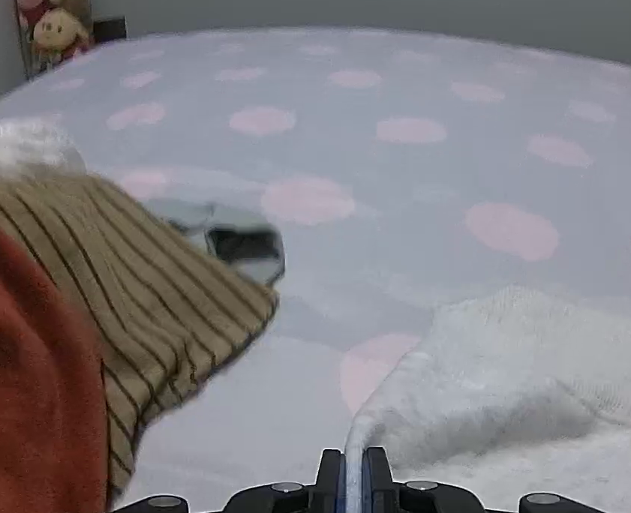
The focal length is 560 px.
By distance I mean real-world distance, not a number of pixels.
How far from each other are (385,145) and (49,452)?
1.227 ft

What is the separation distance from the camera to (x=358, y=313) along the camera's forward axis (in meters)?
0.292

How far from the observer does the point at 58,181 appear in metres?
0.299

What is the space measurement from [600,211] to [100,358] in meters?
0.359

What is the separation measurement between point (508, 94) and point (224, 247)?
0.446 m

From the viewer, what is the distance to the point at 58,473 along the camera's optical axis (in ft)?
0.599

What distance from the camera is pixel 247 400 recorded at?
0.244 meters

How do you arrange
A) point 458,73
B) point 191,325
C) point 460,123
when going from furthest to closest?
point 458,73 → point 460,123 → point 191,325

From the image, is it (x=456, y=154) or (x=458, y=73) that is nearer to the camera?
(x=456, y=154)

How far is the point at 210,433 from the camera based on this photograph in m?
0.230

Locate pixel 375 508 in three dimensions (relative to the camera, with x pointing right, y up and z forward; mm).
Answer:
(11, -47, 95)

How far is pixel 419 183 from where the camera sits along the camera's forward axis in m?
0.414

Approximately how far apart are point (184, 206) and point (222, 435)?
0.176 meters

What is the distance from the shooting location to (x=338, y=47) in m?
0.790

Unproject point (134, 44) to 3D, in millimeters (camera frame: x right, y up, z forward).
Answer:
(-335, 397, 938)

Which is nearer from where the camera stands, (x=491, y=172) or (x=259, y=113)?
(x=491, y=172)

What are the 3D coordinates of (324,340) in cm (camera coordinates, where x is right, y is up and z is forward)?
(0.4, -4.2, 27.5)

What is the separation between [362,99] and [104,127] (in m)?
0.275

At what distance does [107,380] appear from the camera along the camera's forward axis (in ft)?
0.770

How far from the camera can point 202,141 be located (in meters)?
0.493

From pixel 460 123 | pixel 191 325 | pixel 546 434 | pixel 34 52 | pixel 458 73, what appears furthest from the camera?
pixel 34 52

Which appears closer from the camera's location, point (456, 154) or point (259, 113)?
point (456, 154)

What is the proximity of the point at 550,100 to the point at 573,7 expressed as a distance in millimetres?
1100
